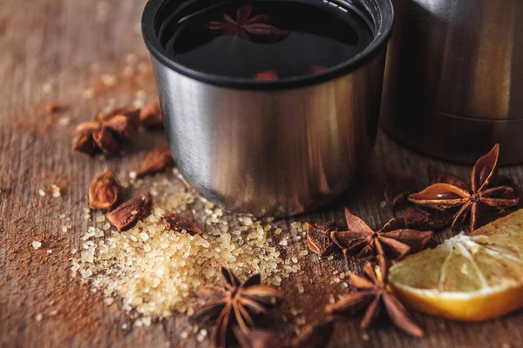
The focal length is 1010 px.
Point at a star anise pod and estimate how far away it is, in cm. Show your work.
Location: (470, 196)
Edge pixels: (410, 201), (511, 187)
Apparent size = √((511 − 410)² + (201 − 187)²) = 102 px
Actual size ≈ 3.1 cm
Distance = focal length × actual size / apparent size = 1010 × 3.1 / 102 = 30.7 cm
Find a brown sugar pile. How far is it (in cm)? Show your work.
Location: (178, 256)
Edge pixels: (71, 266), (302, 233)
Apparent size = √((302 − 71)² + (266 − 233)²) = 233 px
Actual size ≈ 6.8 cm
Distance = focal length × actual size / apparent size = 1010 × 6.8 / 233 = 29.5 cm
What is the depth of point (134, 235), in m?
0.301
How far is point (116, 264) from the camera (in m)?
0.293
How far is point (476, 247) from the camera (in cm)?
28.1
